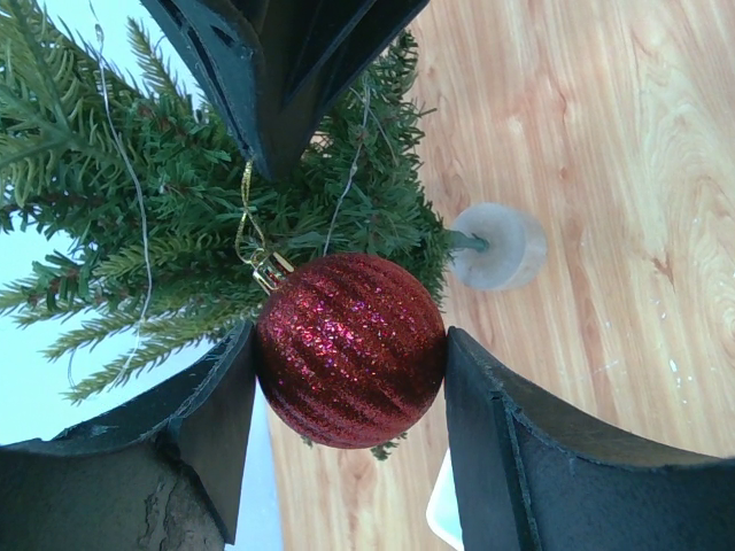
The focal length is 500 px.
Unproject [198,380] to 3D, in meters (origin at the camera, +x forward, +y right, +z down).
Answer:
(0.098, -0.034, 0.021)

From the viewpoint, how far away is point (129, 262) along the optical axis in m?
0.176

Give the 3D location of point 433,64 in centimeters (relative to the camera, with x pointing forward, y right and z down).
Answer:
(51.8, 6.8, -21.9)

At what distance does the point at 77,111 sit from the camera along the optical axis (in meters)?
0.161

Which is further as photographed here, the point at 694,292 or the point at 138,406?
the point at 694,292

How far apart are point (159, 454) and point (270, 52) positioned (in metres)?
0.093

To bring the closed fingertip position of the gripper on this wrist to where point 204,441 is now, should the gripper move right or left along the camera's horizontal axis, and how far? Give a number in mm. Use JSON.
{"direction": "left", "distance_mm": 24}

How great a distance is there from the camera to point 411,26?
0.536 m

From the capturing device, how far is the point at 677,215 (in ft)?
1.236

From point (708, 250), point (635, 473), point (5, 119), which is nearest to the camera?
point (635, 473)

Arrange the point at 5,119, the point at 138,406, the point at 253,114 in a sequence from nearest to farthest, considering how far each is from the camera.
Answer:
the point at 138,406, the point at 253,114, the point at 5,119

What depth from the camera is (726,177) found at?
1.175 ft

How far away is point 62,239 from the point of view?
0.183m

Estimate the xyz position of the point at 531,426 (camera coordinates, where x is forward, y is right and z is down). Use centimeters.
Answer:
(8.0, 2.6, 2.4)

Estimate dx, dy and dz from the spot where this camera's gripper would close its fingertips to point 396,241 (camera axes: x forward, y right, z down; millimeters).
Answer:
(58, 17, -33)

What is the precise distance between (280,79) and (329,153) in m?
0.073

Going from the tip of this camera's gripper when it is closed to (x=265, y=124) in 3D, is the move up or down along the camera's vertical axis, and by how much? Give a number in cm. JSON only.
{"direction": "up", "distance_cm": 6.0}

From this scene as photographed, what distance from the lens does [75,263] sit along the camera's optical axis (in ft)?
0.609

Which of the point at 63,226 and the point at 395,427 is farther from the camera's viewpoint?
the point at 63,226

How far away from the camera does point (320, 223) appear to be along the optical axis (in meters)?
0.188

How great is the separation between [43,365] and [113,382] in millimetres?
371

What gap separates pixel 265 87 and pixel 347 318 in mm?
62

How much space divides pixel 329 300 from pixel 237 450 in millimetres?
44

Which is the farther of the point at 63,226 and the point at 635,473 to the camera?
the point at 63,226

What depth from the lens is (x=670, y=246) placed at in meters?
0.379

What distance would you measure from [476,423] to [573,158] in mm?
376

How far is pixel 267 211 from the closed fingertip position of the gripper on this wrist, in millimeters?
69
